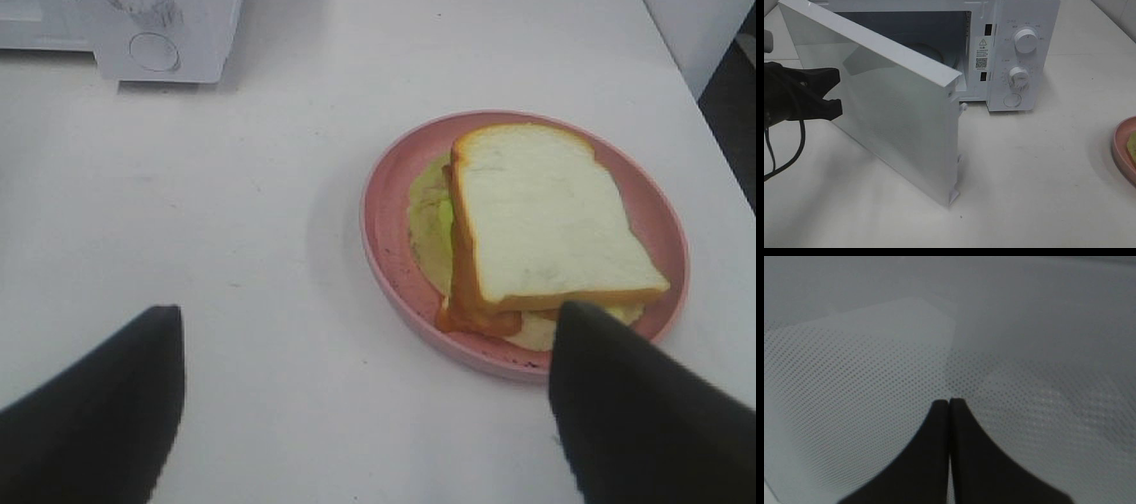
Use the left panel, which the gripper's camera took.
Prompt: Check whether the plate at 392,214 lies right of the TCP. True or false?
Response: true

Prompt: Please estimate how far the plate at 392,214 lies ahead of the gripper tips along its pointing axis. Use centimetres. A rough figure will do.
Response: around 30 centimetres

